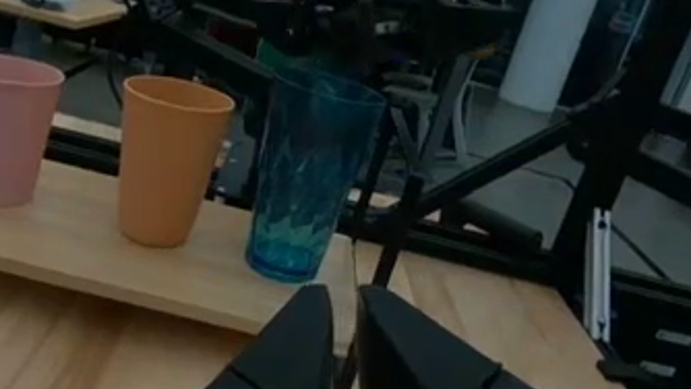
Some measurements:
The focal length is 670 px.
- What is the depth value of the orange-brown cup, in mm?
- Approximately 493 mm.
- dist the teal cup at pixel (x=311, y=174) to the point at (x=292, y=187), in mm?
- Approximately 18 mm.
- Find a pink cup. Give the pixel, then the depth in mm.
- (x=9, y=129), 492 mm
